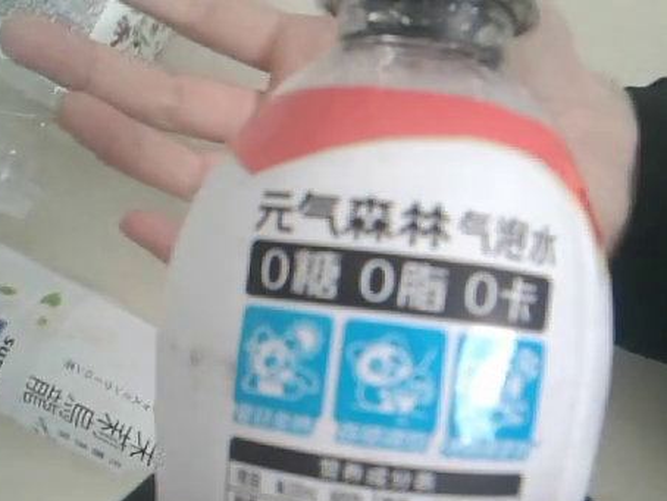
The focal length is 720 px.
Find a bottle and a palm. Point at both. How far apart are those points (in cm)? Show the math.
Bottle: at (385, 337), depth ≈ 8.0 cm
Palm: at (127, 109), depth ≈ 20.4 cm
Gap across the image ≈ 9.1 cm
Depth gap = 20.4 − 8.0 = 12.4 cm
Distance = √(gap across the image² + depth gap²) = √(9.1² + 12.4²) = 15.4 cm
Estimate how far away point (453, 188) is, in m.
0.082
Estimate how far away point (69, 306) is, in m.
0.286
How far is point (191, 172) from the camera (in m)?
0.208
